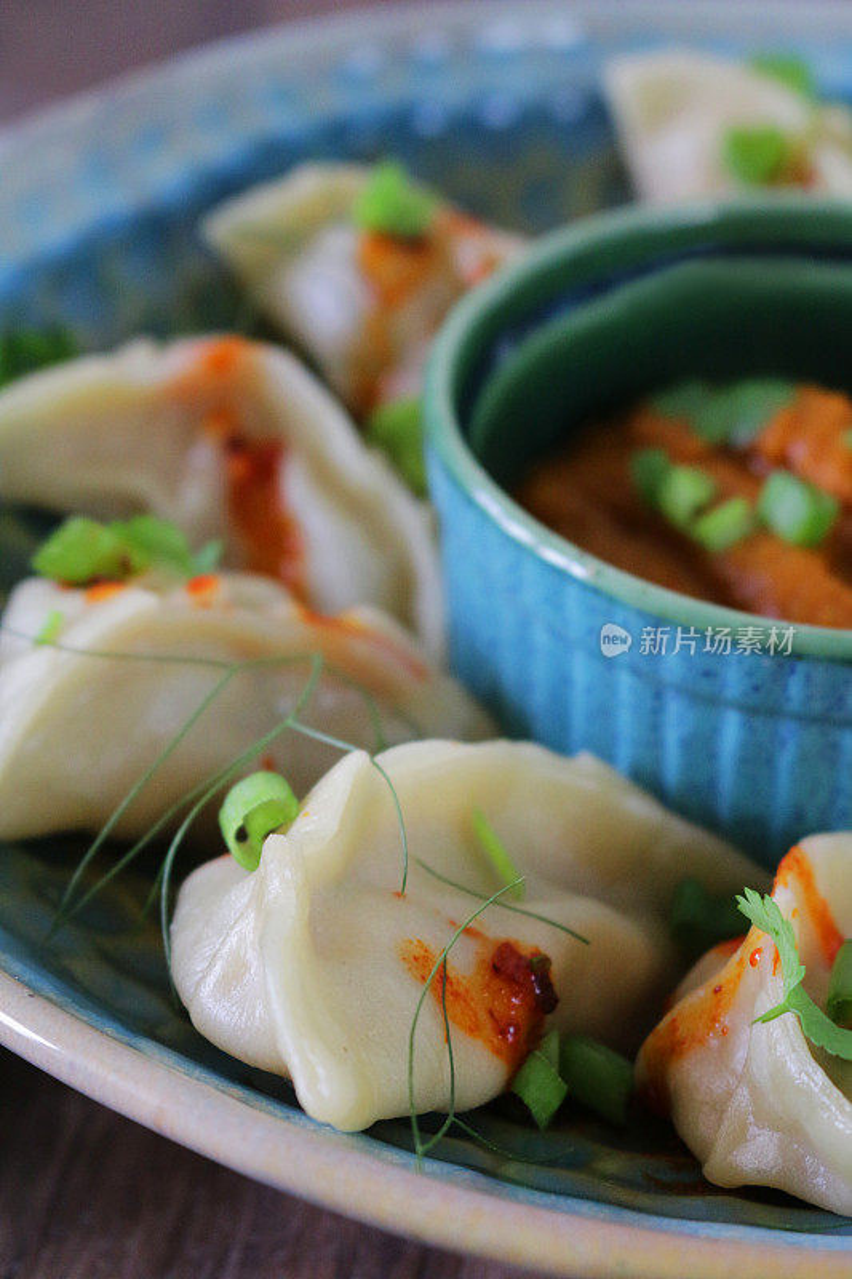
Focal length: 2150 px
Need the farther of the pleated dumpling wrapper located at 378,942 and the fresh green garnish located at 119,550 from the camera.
the fresh green garnish
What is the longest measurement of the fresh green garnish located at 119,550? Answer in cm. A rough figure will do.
3 cm
